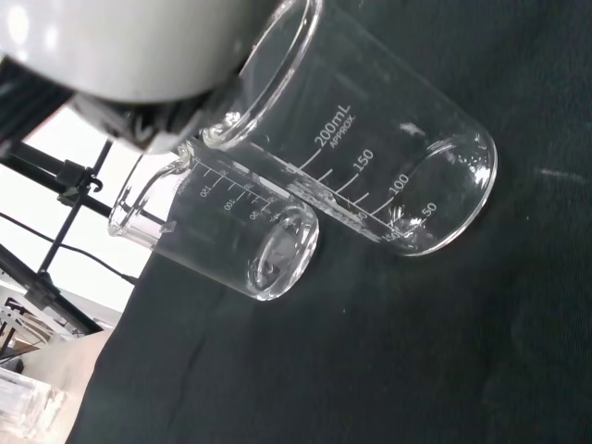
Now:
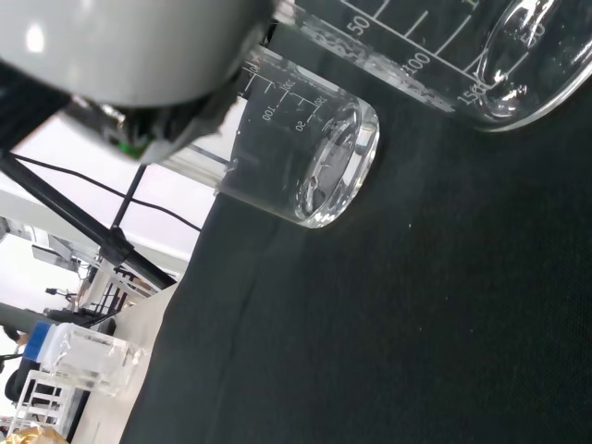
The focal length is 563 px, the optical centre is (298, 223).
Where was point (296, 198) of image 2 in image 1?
[247, 274]
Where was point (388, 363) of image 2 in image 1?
[327, 411]
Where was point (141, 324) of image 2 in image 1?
[61, 367]
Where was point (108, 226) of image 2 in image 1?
[35, 269]
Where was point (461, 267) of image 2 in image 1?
[379, 347]
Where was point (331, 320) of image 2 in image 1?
[280, 377]
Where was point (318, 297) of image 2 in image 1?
[267, 357]
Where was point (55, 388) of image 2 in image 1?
out of view
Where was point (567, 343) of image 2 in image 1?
[442, 402]
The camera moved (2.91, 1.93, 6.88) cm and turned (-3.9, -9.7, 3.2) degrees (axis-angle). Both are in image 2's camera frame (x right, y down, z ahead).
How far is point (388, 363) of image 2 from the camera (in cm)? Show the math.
Same point in image 1: (327, 411)
Lens distortion: small
Without the rotation = (327, 411) rotated by (3.9, 9.7, -3.2) degrees = (432, 369)
Shift in x = 432 - 388 = 44 px
Pixels from centre = 432 - 298 = 134 px
Depth = (focal length * move right - pixels from centre * move ahead) / shift = (563 * 2.91 - 134 * 6.88) / 44 = (1638.33 - 921.92) / 44 = 716.41 / 44 = 16.3 cm
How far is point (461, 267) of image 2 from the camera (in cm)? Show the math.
Same point in image 1: (379, 347)
Lens distortion: small
Without the rotation = (379, 347) rotated by (3.9, 9.7, -3.2) degrees = (484, 304)
Shift in y = 304 - 267 = 37 px
Pixels from centre = 304 - 223 = 81 px
Depth = (focal length * move down - pixels from centre * move ahead) / shift = (563 * 1.93 - 81 * 6.88) / 37 = (1086.59 - 557.28) / 37 = 529.31 / 37 = 14.3 cm
